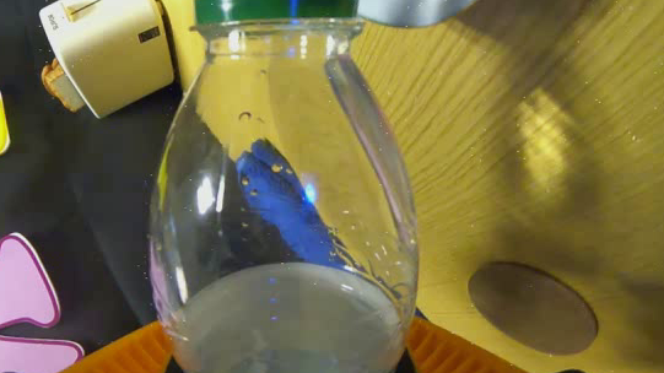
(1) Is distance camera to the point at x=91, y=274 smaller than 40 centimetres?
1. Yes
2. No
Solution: 1. Yes
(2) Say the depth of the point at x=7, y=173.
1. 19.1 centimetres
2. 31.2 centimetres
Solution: 2. 31.2 centimetres
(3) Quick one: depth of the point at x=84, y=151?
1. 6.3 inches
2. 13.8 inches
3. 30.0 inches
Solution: 2. 13.8 inches
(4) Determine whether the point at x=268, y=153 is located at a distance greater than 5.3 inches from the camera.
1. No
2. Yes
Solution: 1. No
